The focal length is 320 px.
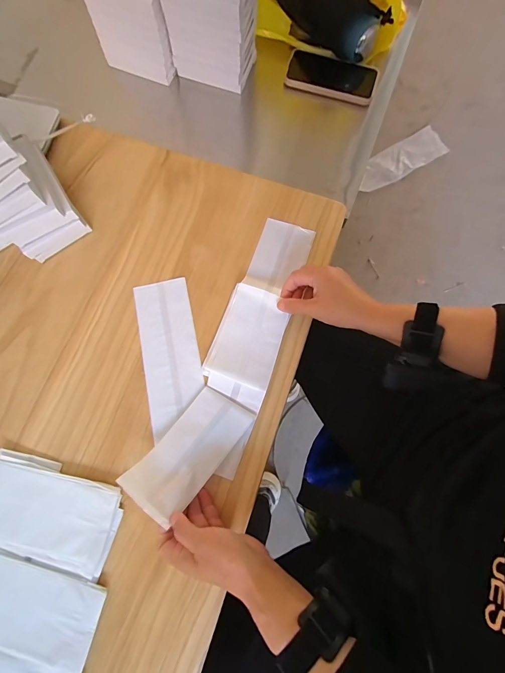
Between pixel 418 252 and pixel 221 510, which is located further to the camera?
pixel 418 252

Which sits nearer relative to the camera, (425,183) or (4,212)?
(4,212)

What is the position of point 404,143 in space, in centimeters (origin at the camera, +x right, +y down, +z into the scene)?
(55.1, -70.0, 114.6)

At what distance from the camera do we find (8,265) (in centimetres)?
45.8

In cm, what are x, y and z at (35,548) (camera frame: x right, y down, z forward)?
(-25.3, 24.7, 36.8)

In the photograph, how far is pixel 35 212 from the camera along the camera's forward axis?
15.32 inches

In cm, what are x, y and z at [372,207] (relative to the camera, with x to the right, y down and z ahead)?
(40.7, -43.7, 106.8)

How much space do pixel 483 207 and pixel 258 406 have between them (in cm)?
118.0

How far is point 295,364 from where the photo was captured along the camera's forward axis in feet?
1.40

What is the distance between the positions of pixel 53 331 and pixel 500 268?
1.25 metres

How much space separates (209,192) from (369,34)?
416 millimetres

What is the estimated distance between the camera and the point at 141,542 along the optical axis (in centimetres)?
37.2

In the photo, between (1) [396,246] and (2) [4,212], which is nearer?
(2) [4,212]

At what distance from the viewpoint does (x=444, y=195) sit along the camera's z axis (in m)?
1.10

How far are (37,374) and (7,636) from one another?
289 millimetres

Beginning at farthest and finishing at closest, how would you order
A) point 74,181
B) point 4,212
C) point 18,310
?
point 74,181
point 18,310
point 4,212

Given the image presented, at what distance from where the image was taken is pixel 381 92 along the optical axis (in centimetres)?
58.0

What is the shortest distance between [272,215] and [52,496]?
1.535ft

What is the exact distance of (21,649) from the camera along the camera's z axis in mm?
344

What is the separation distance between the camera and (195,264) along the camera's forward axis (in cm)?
45.4

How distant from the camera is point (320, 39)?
0.60 metres

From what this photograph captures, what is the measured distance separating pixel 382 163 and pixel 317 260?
0.91 m

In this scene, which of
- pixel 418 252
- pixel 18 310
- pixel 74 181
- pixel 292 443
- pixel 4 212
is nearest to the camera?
pixel 4 212
